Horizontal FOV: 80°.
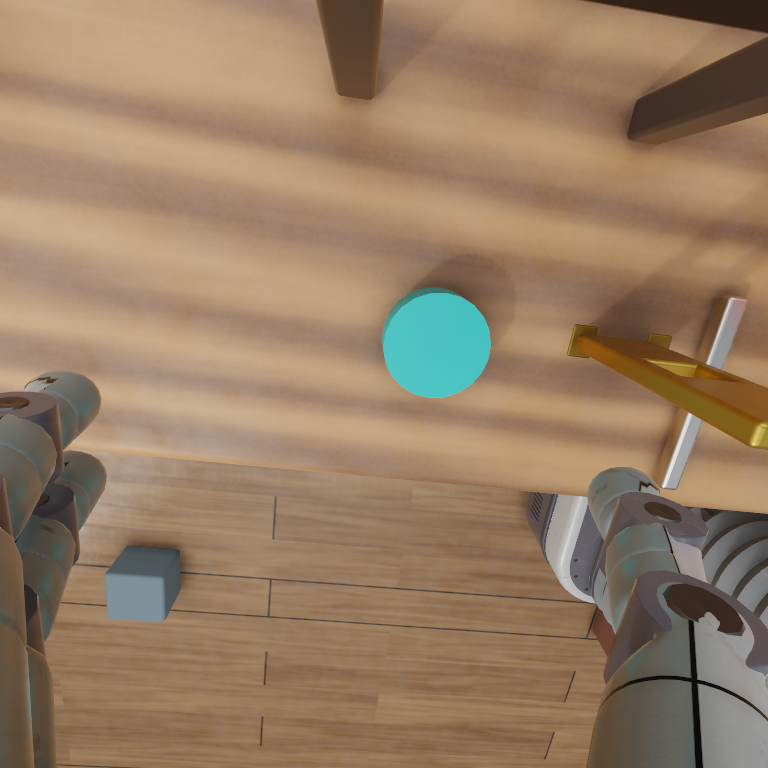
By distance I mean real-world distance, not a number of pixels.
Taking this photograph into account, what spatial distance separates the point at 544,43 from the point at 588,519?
0.956 meters

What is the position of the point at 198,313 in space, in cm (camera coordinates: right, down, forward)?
(-12.6, -4.8, 31.1)

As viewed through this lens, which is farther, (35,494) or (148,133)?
(148,133)

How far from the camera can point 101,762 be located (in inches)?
61.07

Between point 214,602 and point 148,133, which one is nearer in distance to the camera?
point 148,133

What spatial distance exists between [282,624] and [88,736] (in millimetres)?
804

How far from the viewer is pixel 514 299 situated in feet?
1.037

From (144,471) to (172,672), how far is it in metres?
0.712

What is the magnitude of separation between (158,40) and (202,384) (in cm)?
20.7

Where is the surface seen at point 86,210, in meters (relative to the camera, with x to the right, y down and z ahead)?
(-0.187, -0.109, 0.288)

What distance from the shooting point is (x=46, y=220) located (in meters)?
0.289

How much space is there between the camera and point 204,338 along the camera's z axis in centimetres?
31.7

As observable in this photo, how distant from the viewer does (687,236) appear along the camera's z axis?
0.307 metres

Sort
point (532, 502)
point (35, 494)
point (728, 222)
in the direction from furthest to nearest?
point (532, 502) → point (728, 222) → point (35, 494)

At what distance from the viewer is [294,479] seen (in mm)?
1233

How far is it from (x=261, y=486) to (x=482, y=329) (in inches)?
42.08

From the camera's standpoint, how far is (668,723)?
55mm

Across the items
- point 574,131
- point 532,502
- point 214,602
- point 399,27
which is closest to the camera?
point 399,27

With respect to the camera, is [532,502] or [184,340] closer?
[184,340]

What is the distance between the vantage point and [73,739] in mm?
1512

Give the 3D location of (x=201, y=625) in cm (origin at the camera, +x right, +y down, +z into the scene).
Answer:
(-55.1, 72.9, 138.0)

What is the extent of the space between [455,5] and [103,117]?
0.708 feet

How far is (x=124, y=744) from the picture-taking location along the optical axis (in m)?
1.528
